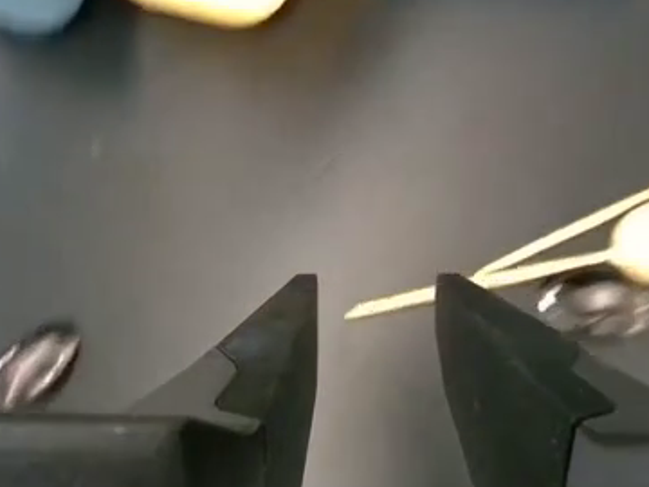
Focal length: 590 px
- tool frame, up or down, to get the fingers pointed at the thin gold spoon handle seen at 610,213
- down
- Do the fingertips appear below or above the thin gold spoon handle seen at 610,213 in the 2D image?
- below
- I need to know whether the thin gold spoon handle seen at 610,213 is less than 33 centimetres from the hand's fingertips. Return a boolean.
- true
